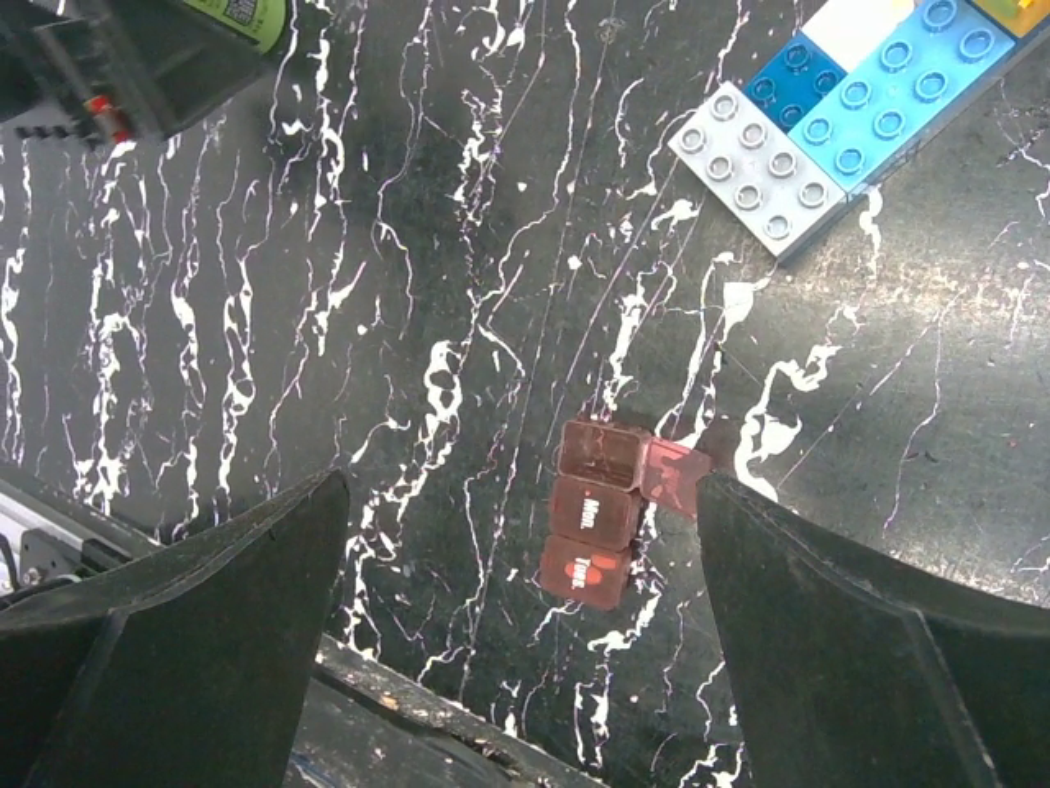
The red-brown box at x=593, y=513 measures 0.028 m across.
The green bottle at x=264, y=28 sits 0.377 m from the camera.
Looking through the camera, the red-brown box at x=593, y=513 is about 0.297 m away.
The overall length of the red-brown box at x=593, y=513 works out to 0.042 m.
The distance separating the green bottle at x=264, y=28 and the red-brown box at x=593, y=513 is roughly 0.339 m.
